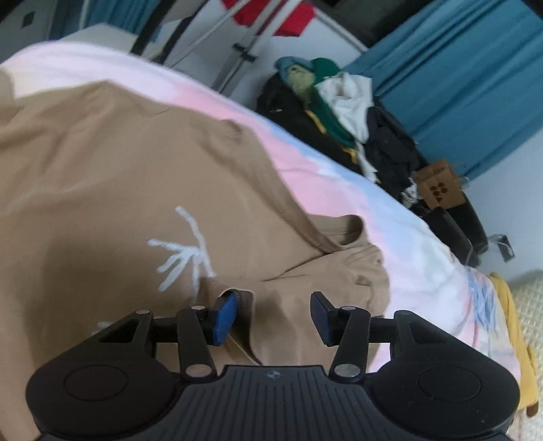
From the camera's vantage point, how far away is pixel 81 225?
0.13 metres

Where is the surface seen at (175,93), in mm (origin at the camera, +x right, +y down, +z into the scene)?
(-111, -162, 236)

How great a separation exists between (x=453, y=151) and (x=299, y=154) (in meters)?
1.65

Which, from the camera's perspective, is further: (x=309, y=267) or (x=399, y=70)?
(x=399, y=70)

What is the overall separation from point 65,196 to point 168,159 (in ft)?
0.30

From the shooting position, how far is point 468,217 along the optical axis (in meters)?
1.32

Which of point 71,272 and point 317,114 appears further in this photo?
point 317,114

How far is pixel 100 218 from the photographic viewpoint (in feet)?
0.46

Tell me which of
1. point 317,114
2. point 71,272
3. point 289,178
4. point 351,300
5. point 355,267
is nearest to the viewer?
point 71,272

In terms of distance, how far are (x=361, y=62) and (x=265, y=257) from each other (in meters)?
1.38

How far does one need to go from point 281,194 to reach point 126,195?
14.3 centimetres

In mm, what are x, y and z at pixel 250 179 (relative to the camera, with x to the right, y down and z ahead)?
(-23, -55, 237)

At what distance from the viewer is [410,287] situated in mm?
396

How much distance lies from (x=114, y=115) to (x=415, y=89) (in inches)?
60.70

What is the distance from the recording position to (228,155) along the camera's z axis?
22.8 cm

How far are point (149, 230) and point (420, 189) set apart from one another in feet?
5.44

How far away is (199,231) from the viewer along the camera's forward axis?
7.29 inches

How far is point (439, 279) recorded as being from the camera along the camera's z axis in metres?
0.50

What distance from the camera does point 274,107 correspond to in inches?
36.06

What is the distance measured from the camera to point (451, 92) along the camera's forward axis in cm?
106.4

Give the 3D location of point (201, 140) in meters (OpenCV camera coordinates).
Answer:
(-0.068, -0.090, 0.217)

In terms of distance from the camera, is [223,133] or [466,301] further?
[466,301]

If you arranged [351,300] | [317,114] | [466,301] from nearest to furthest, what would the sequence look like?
[351,300], [466,301], [317,114]
